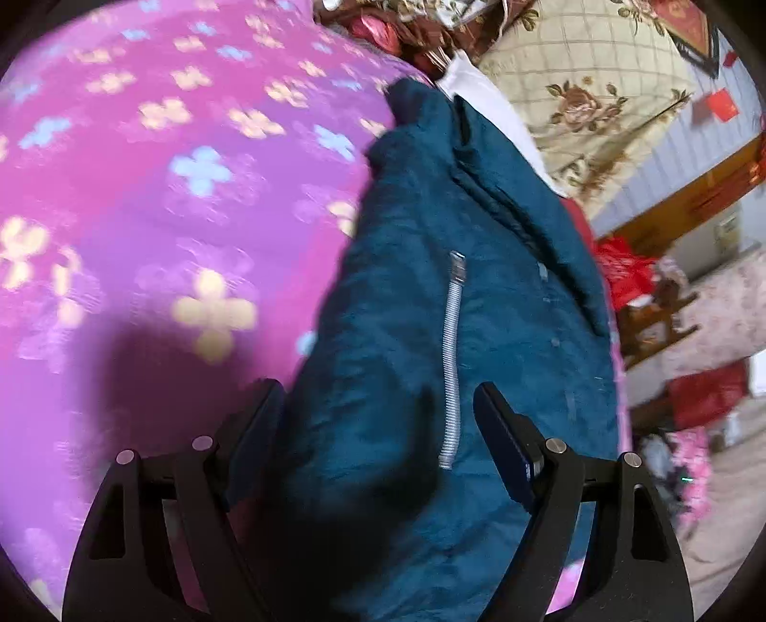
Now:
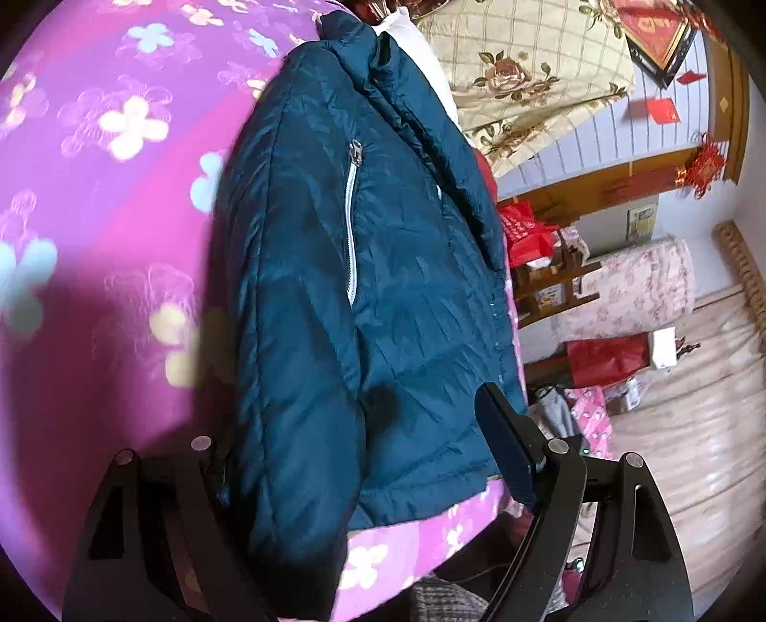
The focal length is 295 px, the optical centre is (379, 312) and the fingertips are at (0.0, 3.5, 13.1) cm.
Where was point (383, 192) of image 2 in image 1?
[491, 307]
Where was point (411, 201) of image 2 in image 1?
[519, 304]
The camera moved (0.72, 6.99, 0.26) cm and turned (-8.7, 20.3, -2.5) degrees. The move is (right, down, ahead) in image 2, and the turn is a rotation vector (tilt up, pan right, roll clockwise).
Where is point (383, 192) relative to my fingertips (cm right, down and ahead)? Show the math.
Match in image 1: (491, 307)
Lens distortion: too large to triangulate
Estimated depth ≈ 22.3 cm
Right of the camera ≈ 0.4 cm
Down from the camera ≈ -9.6 cm
Offset = (right, down, depth) - fingertips = (0.4, -9.6, 22.3) - (0.0, 3.5, 13.1) = (0.4, -13.1, 9.2) cm
Is that point where the fingertips would close? no
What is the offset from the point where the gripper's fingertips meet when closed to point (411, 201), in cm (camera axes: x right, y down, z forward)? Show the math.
Match in image 1: (519, 304)
Lens distortion: too large to triangulate
Estimated depth ≈ 25.7 cm
Right of the camera ≈ 3.0 cm
Down from the camera ≈ -10.2 cm
Offset = (right, down, depth) - fingertips = (3.0, -10.2, 25.7) - (0.0, 3.5, 13.1) = (3.0, -13.7, 12.6) cm
Is that point where the fingertips would close? no
